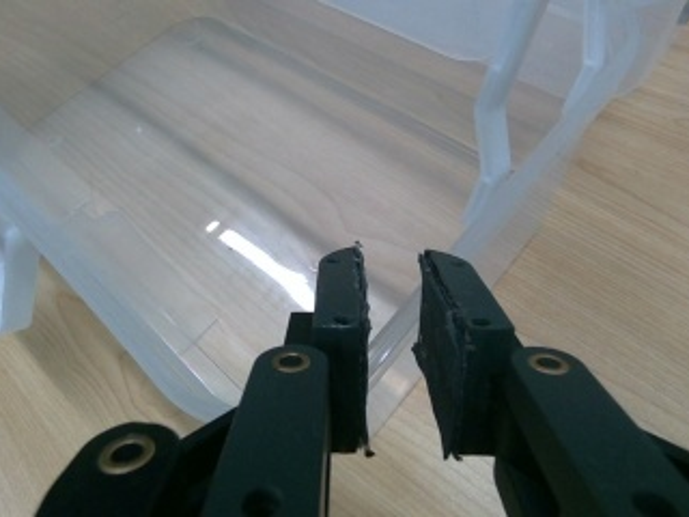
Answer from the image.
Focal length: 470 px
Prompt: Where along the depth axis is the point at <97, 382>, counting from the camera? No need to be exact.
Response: 0.22 meters.

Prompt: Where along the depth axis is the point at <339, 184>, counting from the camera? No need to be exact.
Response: 0.26 meters.

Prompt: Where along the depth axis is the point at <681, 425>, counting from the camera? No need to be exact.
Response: 0.18 meters.

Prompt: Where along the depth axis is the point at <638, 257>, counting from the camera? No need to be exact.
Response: 0.22 meters.

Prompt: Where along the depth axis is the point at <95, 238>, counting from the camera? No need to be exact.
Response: 0.26 meters.

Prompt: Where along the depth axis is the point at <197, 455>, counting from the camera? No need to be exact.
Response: 0.06 meters.

